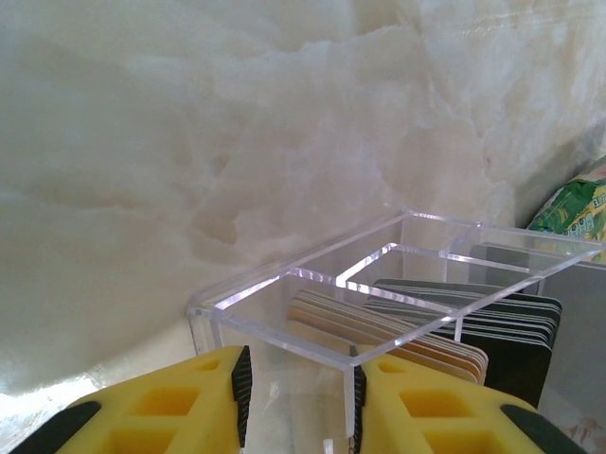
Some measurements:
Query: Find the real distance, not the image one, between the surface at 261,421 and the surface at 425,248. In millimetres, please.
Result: 100 millimetres.
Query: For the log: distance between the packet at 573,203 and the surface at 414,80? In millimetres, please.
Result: 160 millimetres.
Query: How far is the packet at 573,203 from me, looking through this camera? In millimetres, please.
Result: 226 millimetres.
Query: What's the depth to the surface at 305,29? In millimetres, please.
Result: 102 millimetres.
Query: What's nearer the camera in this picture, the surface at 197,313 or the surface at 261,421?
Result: The surface at 197,313.
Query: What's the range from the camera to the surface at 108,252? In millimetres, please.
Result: 87 millimetres.
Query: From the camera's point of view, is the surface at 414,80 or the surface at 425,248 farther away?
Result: The surface at 425,248.
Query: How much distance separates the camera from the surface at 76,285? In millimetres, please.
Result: 85 millimetres.
